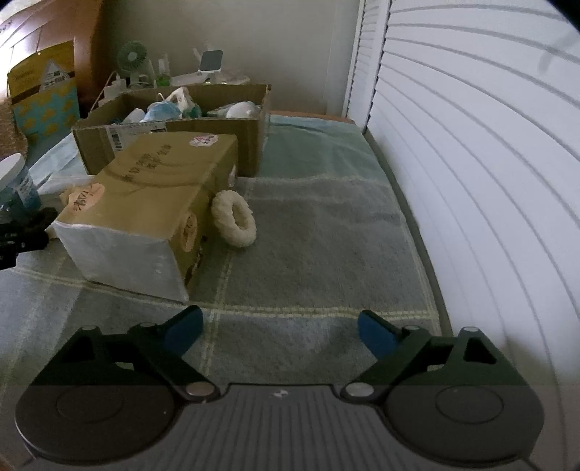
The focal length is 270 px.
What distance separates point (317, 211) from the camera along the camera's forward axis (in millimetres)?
224

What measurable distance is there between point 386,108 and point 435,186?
19.8cm

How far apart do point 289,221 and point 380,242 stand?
0.249 ft

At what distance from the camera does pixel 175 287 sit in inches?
5.93

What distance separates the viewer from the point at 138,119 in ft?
0.909

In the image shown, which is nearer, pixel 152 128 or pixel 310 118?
pixel 152 128

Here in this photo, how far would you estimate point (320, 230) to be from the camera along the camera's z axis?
210 mm

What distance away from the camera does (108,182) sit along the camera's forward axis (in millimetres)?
152

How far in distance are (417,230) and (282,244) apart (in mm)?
141

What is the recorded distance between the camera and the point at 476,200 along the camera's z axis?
0.501ft

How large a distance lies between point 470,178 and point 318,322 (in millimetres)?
153

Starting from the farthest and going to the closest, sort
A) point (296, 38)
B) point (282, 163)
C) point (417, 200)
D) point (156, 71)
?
1. point (156, 71)
2. point (296, 38)
3. point (282, 163)
4. point (417, 200)

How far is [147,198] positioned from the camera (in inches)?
5.61

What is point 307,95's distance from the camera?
0.847 m

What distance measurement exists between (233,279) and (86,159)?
24.9 cm

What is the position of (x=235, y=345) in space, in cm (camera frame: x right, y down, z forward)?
(-2.7, 5.5, 14.7)

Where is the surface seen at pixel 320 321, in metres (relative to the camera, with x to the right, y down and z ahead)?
(0.024, 0.044, 0.161)

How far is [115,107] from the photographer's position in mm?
291

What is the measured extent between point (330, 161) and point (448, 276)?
0.594ft

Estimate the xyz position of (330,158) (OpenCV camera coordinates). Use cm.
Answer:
(5.6, -10.5, 29.7)

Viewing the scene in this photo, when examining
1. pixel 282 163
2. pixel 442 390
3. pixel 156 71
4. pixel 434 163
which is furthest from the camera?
pixel 156 71

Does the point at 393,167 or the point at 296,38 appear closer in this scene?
the point at 393,167
